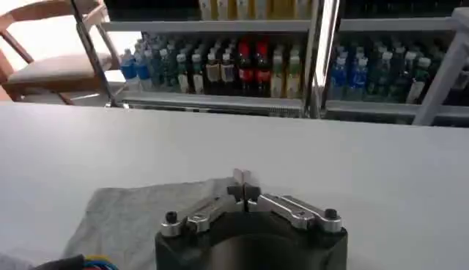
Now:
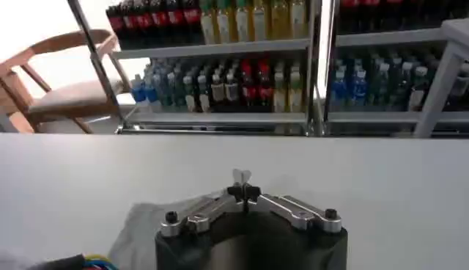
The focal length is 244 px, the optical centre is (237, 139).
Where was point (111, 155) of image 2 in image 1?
[91, 132]
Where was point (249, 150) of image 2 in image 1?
[248, 133]
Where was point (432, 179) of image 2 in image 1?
[453, 175]
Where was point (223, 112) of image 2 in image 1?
[217, 95]
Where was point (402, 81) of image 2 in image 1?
[404, 71]
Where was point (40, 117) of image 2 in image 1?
[21, 89]
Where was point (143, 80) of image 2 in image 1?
[133, 55]
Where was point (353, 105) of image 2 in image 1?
[352, 94]
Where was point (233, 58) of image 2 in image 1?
[230, 37]
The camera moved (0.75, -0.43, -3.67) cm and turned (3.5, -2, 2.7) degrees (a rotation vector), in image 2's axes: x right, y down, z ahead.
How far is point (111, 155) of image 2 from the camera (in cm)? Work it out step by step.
Same point in image 1: (91, 132)
Lens distortion: small
With the camera's turn undone = (91, 132) rotated by (-3.5, 2, -2.7) degrees = (102, 153)
Disparity in x = 102 - 111 = -9 px, too small to triangulate
Depth by eye ~ 36.1 cm
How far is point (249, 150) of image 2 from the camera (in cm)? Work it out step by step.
Same point in image 1: (248, 133)
Lens distortion: small
With the camera's turn undone = (248, 133) rotated by (-3.5, 2, -2.7) degrees = (257, 147)
Disparity in x = 257 - 249 = 8 px, too small to triangulate
Depth by eye ~ 33.1 cm
